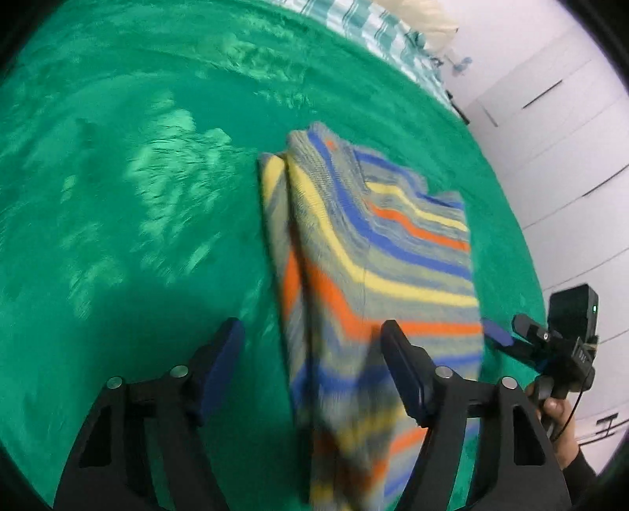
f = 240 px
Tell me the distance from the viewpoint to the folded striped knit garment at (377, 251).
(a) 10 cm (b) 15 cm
(b)
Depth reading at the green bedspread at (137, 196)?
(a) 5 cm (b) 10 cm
(b)
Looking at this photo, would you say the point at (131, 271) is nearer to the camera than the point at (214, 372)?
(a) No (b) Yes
(a)
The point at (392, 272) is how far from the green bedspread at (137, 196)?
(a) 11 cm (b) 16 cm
(b)
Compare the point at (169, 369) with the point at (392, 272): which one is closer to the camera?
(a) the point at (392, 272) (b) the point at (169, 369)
(b)
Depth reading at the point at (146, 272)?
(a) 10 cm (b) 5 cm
(a)
